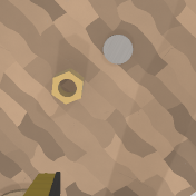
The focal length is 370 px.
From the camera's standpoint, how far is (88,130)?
0.343m

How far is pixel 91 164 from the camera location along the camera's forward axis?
0.353m

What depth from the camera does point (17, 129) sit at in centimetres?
34.6

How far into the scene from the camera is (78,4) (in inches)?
12.17

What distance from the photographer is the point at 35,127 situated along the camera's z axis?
345 millimetres

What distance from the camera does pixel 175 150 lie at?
0.345m
